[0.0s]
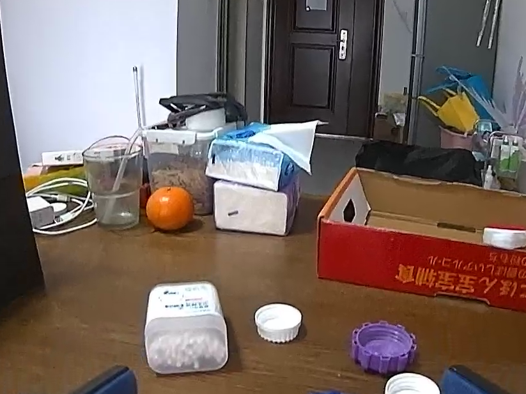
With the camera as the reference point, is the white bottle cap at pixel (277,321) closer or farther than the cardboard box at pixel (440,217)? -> closer
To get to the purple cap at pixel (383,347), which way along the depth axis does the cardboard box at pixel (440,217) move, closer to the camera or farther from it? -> closer
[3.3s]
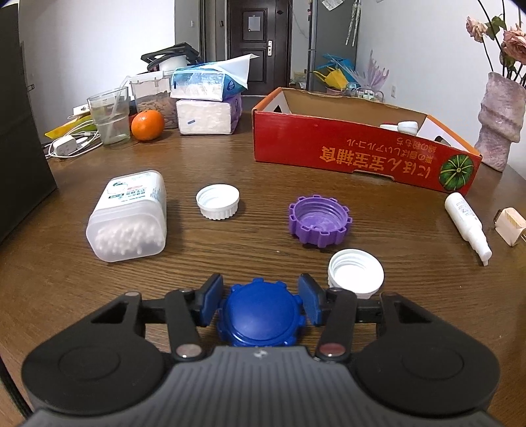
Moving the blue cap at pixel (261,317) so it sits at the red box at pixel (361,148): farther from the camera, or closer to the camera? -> farther
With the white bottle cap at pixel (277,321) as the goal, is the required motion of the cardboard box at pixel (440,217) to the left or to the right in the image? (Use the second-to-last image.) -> left
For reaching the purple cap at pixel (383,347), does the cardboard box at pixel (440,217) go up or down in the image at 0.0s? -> down
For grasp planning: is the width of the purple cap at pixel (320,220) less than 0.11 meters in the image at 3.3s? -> yes
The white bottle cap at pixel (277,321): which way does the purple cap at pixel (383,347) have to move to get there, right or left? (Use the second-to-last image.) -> left
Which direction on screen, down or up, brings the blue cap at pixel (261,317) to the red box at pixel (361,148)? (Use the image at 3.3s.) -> up
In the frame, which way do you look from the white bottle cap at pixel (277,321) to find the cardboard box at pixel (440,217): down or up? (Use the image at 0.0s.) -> up
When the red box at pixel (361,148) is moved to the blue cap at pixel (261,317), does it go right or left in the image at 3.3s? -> left
